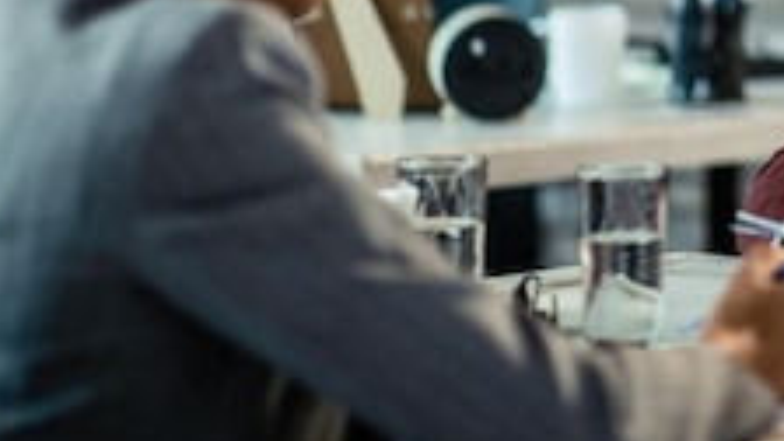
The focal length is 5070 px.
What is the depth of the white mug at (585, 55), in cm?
420.1
